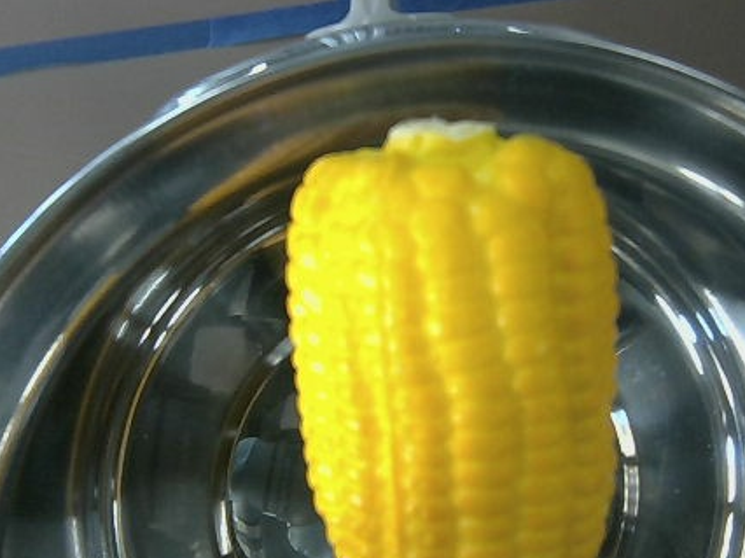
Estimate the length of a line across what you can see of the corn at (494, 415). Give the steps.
Actual size ≈ 4.8 cm
Edge pixels: (301, 415), (607, 415)
Size in pixels = 607 - 301 = 306 px
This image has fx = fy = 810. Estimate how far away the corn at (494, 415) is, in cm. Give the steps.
Depth = focal length × actual size / size in pixels = 810 × 4.8 / 306 = 12.7 cm
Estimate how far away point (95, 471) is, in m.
0.207
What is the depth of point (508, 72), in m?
0.159
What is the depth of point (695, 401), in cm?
24.0
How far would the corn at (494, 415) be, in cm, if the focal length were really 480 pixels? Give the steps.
Depth = focal length × actual size / size in pixels = 480 × 4.8 / 306 = 7.5 cm
